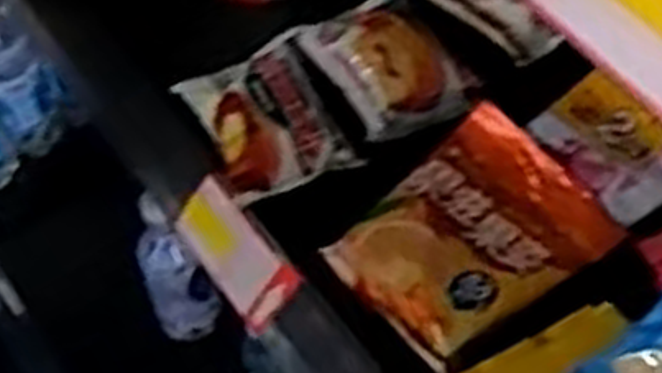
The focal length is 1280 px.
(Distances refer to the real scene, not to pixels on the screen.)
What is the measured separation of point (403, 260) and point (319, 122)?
0.315ft

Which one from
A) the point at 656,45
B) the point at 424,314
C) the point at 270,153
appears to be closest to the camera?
the point at 656,45

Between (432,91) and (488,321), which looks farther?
(432,91)

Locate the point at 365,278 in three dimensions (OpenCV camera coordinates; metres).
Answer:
(0.017, 0.045, 0.635)

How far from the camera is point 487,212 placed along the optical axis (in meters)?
0.635

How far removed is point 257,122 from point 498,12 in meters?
0.152

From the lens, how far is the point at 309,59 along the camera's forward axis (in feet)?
2.329

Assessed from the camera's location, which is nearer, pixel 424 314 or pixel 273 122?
pixel 424 314

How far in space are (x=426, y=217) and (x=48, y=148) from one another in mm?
883

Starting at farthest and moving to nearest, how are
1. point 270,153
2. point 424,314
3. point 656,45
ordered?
1. point 270,153
2. point 424,314
3. point 656,45

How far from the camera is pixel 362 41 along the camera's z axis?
697 mm

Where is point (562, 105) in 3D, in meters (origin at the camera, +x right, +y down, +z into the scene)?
(0.123, -0.043, 0.682)

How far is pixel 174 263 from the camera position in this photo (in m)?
1.185

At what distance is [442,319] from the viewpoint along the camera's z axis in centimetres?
60.4

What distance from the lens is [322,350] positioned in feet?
2.100

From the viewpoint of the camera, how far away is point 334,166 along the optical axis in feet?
2.222

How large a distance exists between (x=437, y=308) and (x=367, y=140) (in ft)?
0.369

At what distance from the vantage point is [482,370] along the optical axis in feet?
1.890

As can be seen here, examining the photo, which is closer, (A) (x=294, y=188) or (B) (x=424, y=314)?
(B) (x=424, y=314)

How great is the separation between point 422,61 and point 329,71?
5.2 centimetres

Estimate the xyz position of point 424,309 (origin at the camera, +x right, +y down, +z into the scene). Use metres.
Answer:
(0.044, 0.058, 0.609)

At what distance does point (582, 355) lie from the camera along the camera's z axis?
1.816 feet

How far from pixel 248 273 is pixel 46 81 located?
76.4 centimetres
